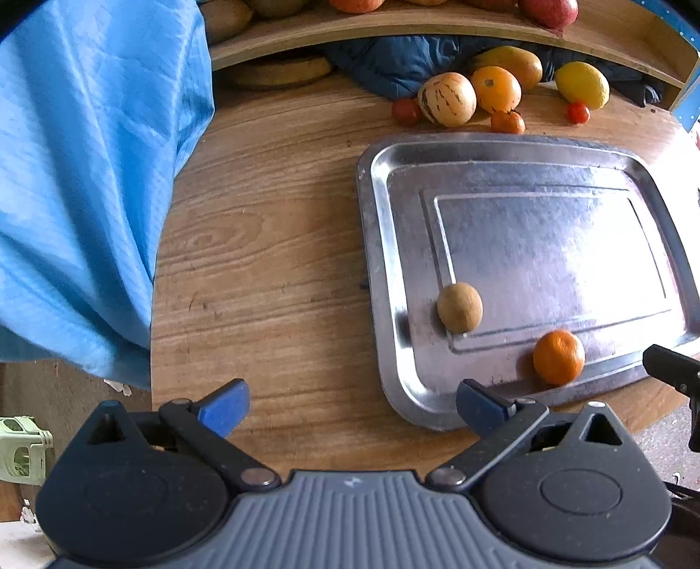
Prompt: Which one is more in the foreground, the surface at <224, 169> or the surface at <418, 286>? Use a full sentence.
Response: Of the surface at <224, 169> and the surface at <418, 286>, the lower depth value goes to the surface at <418, 286>.

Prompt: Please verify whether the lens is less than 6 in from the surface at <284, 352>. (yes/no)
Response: No

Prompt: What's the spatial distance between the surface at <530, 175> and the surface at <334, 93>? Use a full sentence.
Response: Going straight from the surface at <530, 175> to the surface at <334, 93> covers 7.8 in.

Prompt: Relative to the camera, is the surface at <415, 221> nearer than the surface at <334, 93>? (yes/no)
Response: Yes

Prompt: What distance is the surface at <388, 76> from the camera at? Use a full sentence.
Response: The range from the camera to the surface at <388, 76> is 9.9 in.

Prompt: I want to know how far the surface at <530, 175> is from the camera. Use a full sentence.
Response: The image puts the surface at <530, 175> at a depth of 8.9 in.

